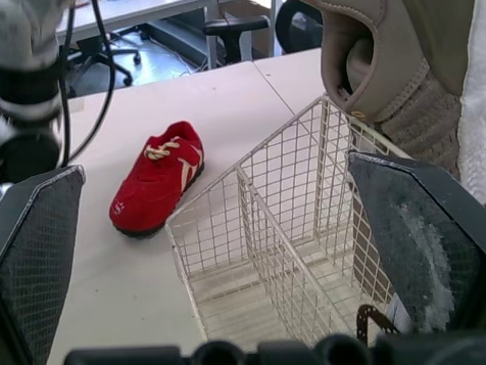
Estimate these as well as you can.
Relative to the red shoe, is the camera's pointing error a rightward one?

yes

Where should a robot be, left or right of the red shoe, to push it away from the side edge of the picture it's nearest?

left

